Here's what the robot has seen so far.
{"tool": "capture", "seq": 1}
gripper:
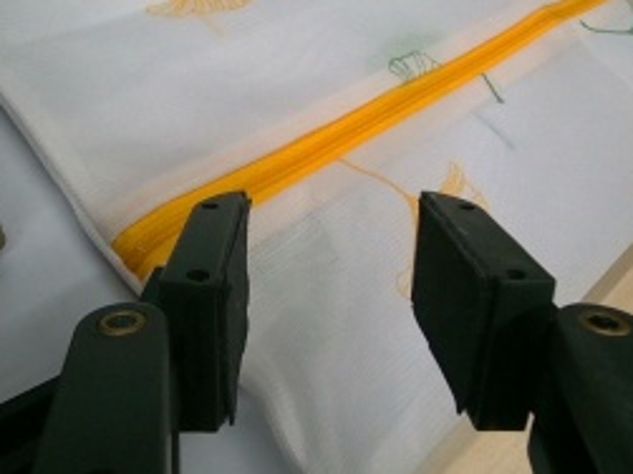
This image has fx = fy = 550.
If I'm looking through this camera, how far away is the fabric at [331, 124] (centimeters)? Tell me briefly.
Around 17.7 cm.
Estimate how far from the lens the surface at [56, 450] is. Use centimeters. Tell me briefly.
5.1 cm.
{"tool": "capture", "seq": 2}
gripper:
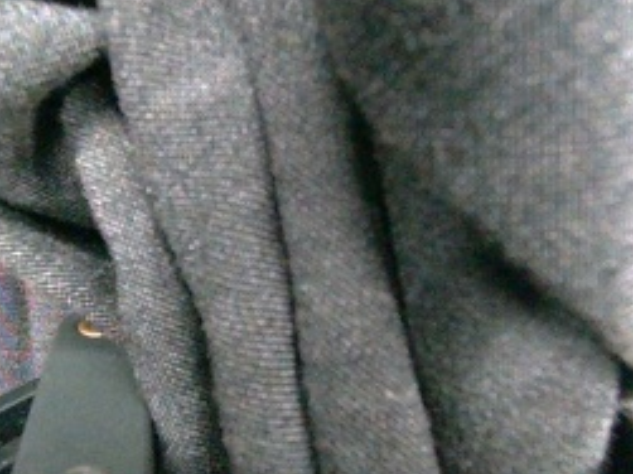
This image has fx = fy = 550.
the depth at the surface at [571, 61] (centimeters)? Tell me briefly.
Depth: 5.1 cm.
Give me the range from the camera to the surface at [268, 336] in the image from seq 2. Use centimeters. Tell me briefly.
Its depth is about 6.2 cm.
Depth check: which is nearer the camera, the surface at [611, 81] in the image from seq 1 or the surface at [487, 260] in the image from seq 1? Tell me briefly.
That would be the surface at [487, 260] in the image from seq 1.
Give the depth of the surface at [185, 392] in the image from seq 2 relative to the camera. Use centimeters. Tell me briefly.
Roughly 6.5 cm from the viewpoint.
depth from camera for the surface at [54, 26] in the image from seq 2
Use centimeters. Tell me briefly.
Estimated at 6.4 cm.
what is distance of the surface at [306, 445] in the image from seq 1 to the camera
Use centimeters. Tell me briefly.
Around 13.5 cm.
